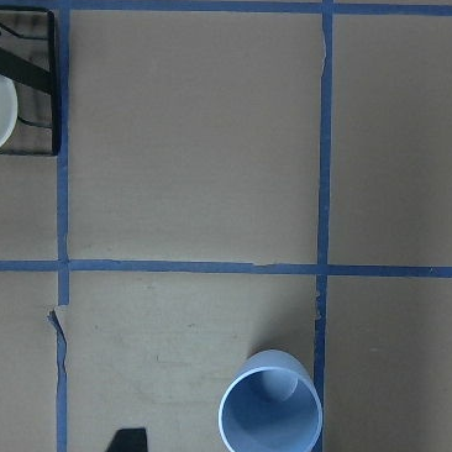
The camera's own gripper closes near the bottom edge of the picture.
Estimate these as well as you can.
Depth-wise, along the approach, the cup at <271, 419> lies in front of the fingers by 34.2 cm.
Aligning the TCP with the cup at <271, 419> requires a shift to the left.
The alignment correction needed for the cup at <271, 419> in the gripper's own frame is 1.8 cm to the left and 14.6 cm down.
